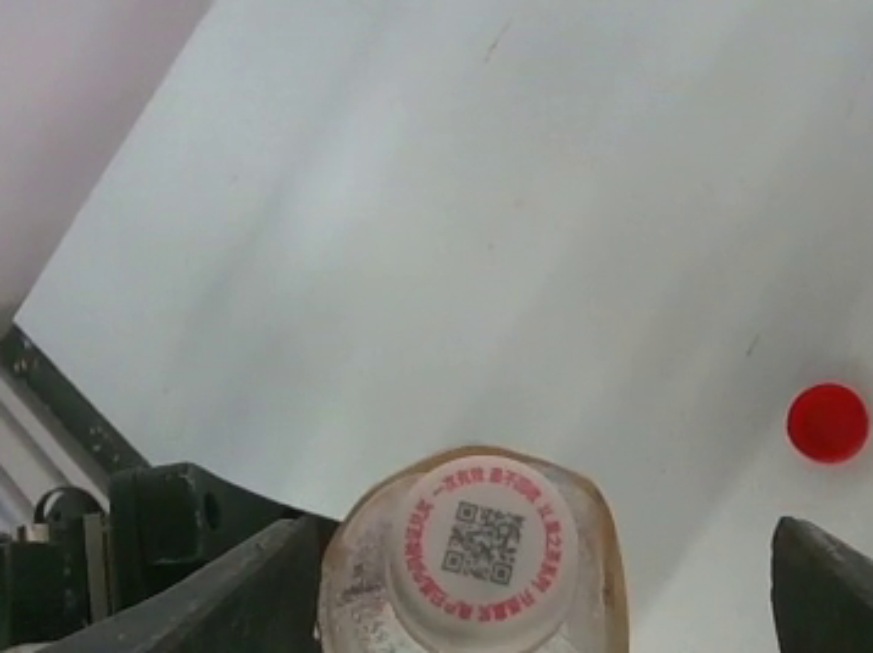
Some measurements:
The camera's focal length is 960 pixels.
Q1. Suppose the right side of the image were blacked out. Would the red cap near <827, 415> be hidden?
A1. yes

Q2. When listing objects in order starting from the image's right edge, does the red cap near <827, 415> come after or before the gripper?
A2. before

